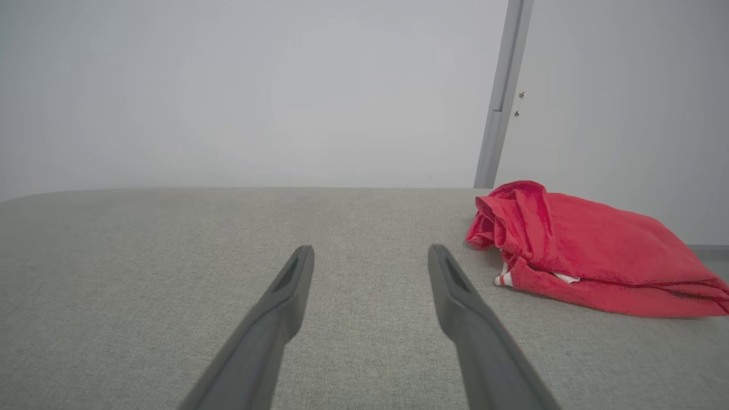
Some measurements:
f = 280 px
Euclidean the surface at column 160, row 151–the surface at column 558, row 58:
893 mm
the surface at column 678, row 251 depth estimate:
259 mm
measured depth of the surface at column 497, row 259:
289 mm
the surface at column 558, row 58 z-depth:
587 mm
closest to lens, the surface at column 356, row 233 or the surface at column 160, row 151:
the surface at column 356, row 233
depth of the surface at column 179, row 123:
589 mm
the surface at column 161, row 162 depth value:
632 mm
